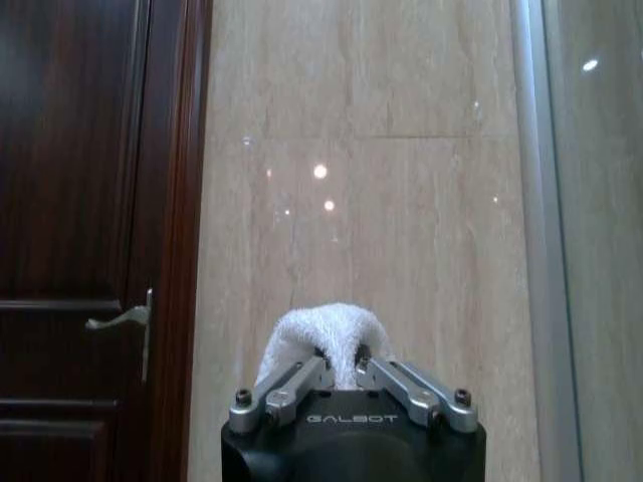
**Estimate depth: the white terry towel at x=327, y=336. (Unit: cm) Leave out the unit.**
18.3

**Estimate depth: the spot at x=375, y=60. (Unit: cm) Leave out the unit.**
53.9

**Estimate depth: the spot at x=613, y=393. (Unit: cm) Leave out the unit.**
43.0

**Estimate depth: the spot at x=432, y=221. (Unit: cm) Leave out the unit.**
49.2

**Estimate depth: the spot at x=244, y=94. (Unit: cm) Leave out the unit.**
54.8

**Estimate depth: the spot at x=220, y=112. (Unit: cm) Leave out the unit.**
54.7

